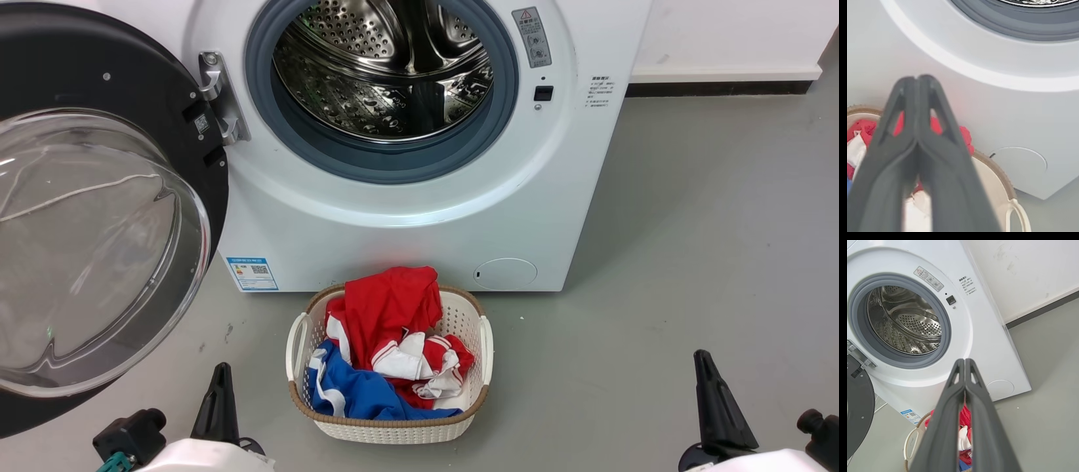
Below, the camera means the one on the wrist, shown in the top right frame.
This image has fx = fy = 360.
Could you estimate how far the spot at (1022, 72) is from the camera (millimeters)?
564 millimeters
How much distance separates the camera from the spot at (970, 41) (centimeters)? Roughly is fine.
53 centimeters
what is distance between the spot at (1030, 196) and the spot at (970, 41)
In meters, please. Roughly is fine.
0.41 meters
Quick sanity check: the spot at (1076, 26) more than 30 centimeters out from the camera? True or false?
True
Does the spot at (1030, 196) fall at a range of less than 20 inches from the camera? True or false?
False
